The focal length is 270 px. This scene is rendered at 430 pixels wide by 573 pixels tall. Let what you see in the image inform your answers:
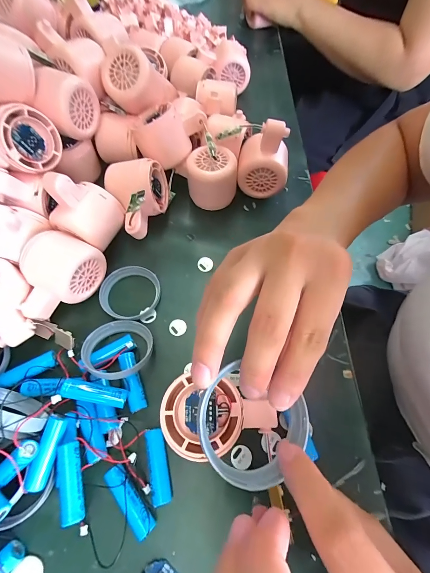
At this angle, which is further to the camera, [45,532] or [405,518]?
[405,518]

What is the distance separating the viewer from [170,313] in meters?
0.274

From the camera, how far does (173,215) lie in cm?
32.7

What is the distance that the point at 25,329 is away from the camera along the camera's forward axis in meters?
0.235

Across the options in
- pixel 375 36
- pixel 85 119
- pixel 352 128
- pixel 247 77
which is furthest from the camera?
pixel 352 128

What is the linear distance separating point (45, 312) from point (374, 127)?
70.6 centimetres

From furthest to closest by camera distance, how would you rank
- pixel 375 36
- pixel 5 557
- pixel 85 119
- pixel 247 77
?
pixel 375 36
pixel 247 77
pixel 85 119
pixel 5 557

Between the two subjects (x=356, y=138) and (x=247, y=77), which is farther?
(x=356, y=138)

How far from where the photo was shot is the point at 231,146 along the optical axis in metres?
0.316

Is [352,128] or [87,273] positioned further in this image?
[352,128]

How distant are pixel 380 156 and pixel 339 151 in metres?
0.406

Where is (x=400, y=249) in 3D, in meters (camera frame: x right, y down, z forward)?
(0.765, -0.155, 1.113)

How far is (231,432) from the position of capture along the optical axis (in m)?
0.179

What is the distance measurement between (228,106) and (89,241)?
0.262m

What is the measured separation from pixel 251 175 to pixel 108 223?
0.168 metres

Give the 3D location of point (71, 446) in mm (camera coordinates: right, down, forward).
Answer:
(-104, 116, 196)

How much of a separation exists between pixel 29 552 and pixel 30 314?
17.2cm

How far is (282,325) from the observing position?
0.123 m

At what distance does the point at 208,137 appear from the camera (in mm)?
286

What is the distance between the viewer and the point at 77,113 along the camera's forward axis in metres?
0.284

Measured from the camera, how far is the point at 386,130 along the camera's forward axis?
0.892ft

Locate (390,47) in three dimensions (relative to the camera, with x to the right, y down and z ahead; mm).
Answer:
(299, -407, 459)

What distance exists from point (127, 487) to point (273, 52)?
0.705 meters
